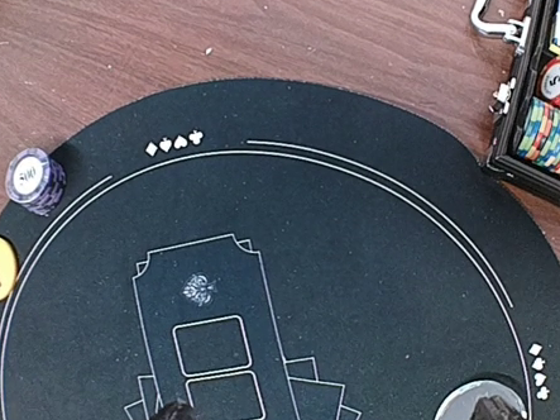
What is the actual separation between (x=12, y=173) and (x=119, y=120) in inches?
3.50

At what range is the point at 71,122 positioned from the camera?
0.30 metres

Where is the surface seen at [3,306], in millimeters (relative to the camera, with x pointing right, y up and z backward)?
(-213, -74, -278)

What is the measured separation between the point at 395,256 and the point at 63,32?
31.5cm

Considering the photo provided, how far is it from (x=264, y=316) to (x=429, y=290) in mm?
102

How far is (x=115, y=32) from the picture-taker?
30.5cm

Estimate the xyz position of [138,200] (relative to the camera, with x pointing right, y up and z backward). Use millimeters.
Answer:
(-95, 6, -278)

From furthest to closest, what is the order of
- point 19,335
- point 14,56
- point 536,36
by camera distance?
point 14,56
point 19,335
point 536,36

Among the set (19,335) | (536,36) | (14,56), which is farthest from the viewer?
(14,56)

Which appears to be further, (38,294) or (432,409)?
(38,294)

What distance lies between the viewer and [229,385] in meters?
0.25

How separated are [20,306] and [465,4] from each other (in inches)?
15.92

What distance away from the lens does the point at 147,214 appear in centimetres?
27.6

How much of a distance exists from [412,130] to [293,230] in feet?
0.33

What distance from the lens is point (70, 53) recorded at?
307 mm

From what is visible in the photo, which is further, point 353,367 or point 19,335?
point 19,335

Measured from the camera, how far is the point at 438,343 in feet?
0.80

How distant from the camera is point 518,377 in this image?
0.23 m

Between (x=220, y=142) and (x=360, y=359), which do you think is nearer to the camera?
(x=360, y=359)

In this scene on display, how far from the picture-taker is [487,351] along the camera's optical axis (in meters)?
0.24

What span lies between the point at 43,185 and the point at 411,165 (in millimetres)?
245

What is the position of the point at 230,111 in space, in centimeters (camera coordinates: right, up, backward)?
(-3.3, 6.5, -28.1)

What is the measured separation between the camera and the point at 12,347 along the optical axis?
272mm
